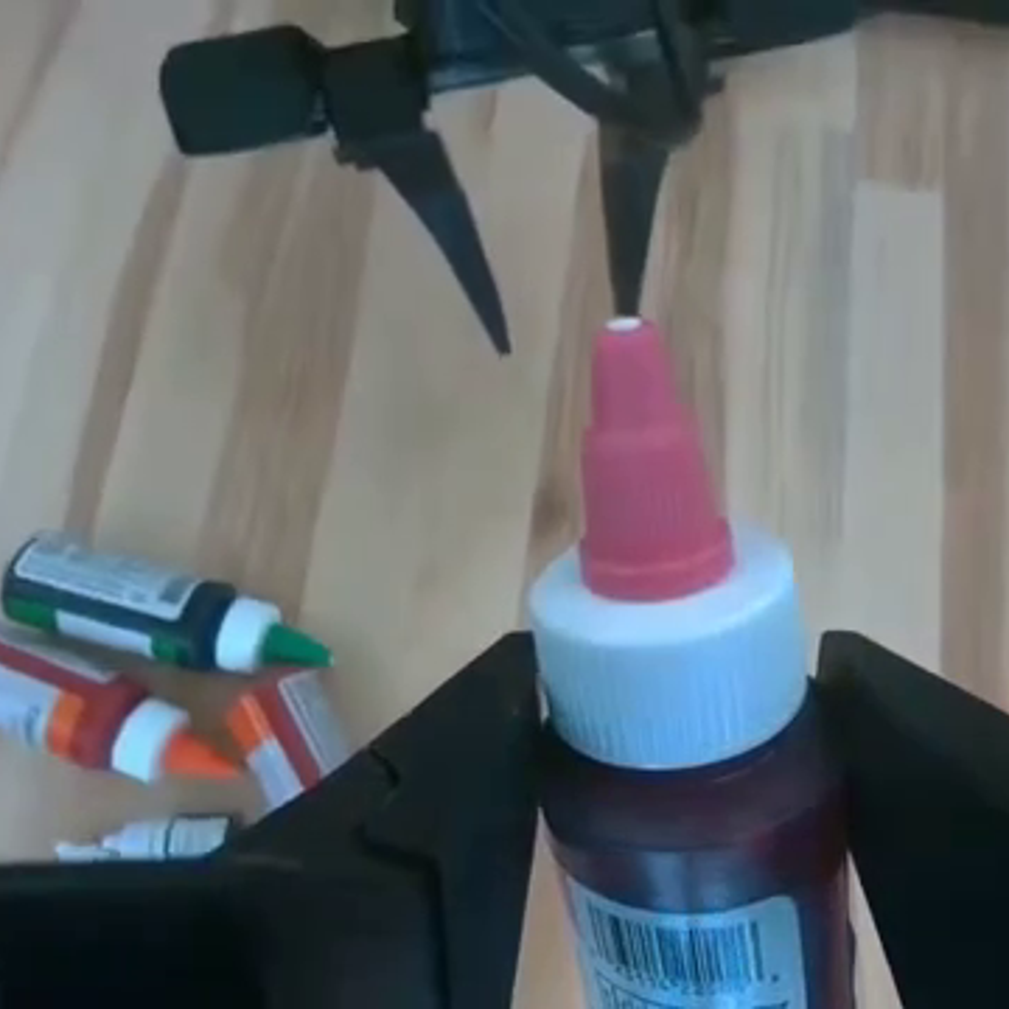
Prompt: A puck slides from the small bottle @ (177, 618) horizontally toward the left border of the image. Will it go over the image's central vertical line?
Response: No.

Prompt: From which side should air be blown at the pink nozzle to move it toward the photo's middle, left or right?
Response: Right.

Prompt: Trimming a strip off just one side edge, which side, left or right, would you crop to cut out the small bottle @ (177, 618) but keep the pink nozzle?
Response: Left.

